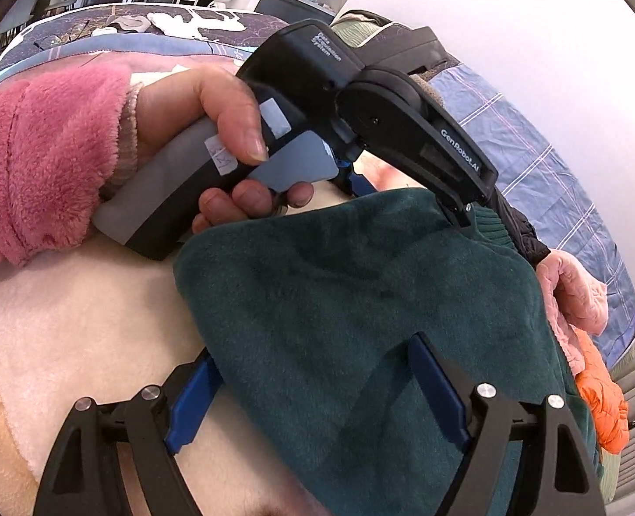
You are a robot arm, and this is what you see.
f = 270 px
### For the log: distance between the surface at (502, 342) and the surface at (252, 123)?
6.5 inches.

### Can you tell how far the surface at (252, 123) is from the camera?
3.7 inches.

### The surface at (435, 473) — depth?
3.1 inches.

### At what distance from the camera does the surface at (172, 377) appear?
3.0 inches.

